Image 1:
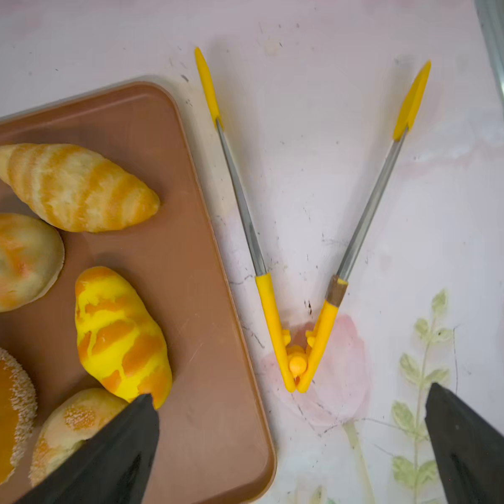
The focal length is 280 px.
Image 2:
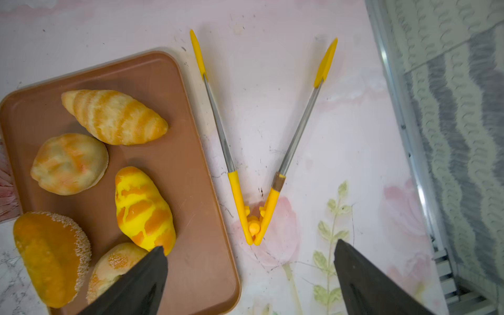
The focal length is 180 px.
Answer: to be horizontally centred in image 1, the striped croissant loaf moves right.
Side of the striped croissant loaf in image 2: left.
